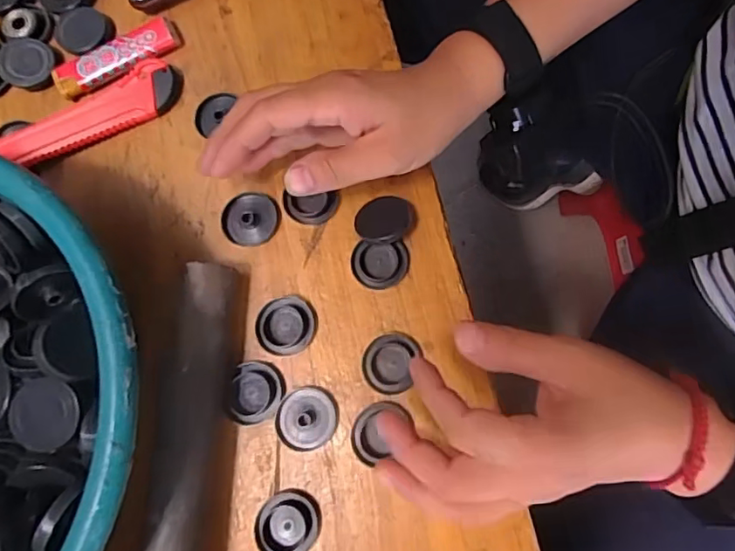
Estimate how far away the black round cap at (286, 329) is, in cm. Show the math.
Endpoints: (255, 325), (317, 325)
True span ~ 3.6 cm
Span in pixels = 317 - 255 = 62 px
Focal length ~ 540 px
Depth = focal length * true span / span in pixels = 540 * 3.6 / 62 = 31.4 cm
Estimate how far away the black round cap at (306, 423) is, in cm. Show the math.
Endpoints: (307, 386), (307, 452)
True span ~ 3.6 cm
Span in pixels = 452 - 386 = 66 px
Depth = focal length * true span / span in pixels = 540 * 3.6 / 66 = 29.5 cm
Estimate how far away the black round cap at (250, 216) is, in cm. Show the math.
Endpoints: (220, 219), (280, 219)
True span ~ 3.6 cm
Span in pixels = 280 - 220 = 60 px
Depth = focal length * true span / span in pixels = 540 * 3.6 / 60 = 32.4 cm
